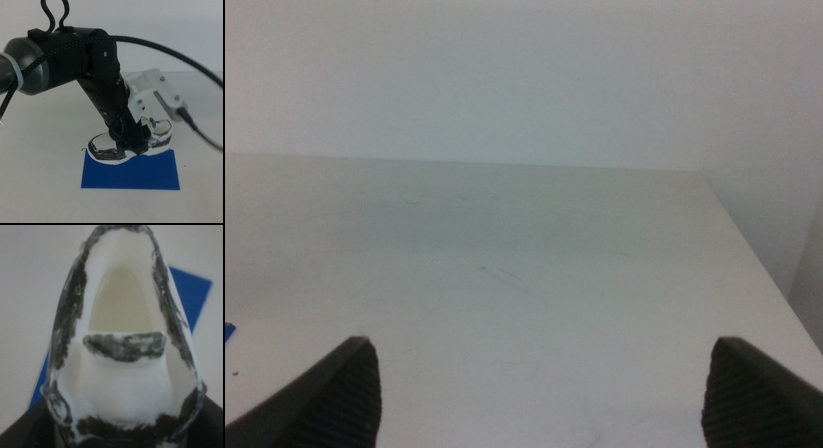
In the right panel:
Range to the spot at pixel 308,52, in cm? ~60.7 cm
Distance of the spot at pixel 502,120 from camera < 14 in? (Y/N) N
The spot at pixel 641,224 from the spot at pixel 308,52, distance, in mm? ~398 mm
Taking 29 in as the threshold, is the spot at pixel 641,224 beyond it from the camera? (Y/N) N
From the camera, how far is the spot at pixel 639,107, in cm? ~64.5 cm
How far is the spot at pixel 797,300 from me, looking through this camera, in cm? ~73.0 cm
